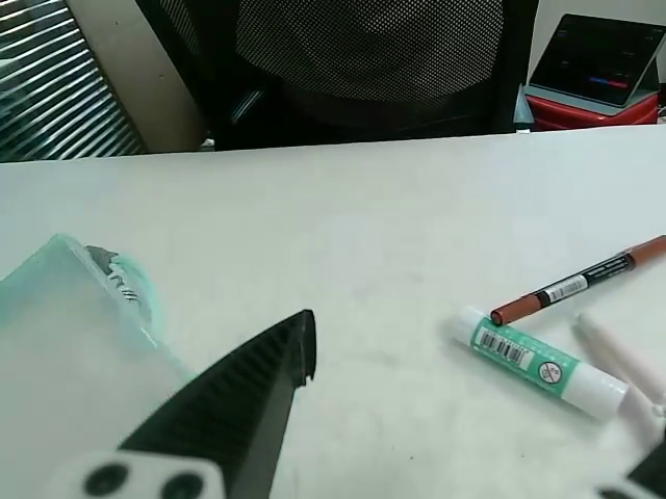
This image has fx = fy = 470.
Is the spot at <552, 465> more in the foreground than the spot at <254, 294>?
Answer: yes
Is the spot at <298, 422> more in the foreground than the spot at <463, 102>?
Answer: yes
Is the spot at <586, 348> more in the foreground than the spot at <478, 210>?
Answer: yes
For the log: distance between the spot at <254, 294> and the spot at <552, 465>?
Answer: About 18.3 centimetres.
